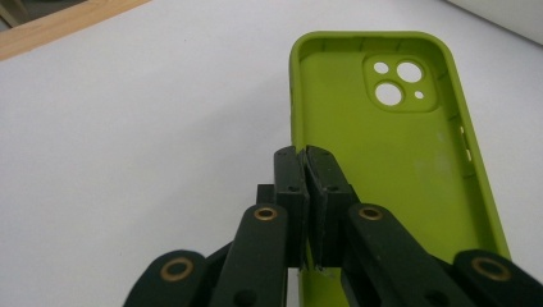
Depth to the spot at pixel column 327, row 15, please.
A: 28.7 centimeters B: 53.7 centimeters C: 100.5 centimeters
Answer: A: 28.7 centimeters
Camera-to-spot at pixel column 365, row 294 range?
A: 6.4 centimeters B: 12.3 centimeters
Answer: A: 6.4 centimeters
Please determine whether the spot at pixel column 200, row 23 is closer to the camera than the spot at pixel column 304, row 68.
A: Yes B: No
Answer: B: No
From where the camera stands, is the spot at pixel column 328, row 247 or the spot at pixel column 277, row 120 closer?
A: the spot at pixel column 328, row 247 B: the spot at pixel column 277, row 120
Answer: A: the spot at pixel column 328, row 247
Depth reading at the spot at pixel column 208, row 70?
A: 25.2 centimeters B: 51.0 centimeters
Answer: A: 25.2 centimeters
